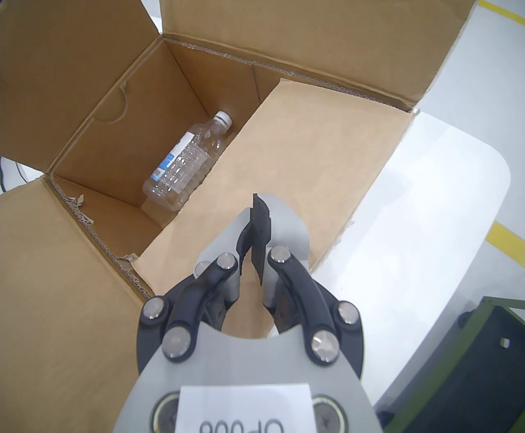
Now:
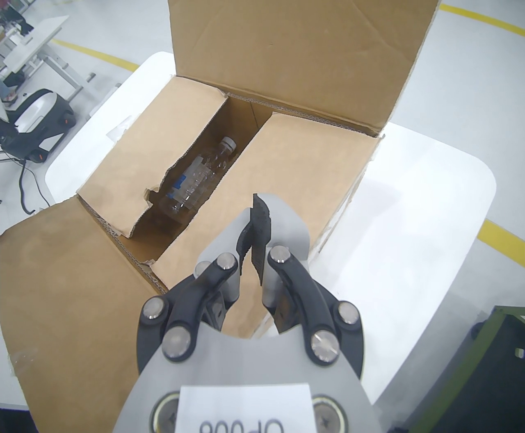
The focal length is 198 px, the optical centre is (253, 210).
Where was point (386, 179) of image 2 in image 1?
[398, 166]
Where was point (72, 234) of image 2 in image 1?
[37, 222]
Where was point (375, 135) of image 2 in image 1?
[409, 110]
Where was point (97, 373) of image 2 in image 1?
[67, 395]
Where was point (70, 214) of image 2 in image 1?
[35, 198]
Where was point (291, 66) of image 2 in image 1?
[307, 18]
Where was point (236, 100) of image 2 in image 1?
[235, 63]
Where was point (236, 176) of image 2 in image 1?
[235, 156]
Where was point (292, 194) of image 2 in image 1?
[305, 180]
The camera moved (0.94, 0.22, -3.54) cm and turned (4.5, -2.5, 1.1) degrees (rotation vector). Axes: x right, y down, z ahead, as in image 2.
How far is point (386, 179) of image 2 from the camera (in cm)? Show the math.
Same point in image 1: (398, 166)
Lens distortion: too large to triangulate
Depth by eye: about 31.1 cm
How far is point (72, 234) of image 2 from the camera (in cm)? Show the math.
Same point in image 1: (37, 222)
Lens distortion: too large to triangulate
Depth by eye: about 22.5 cm
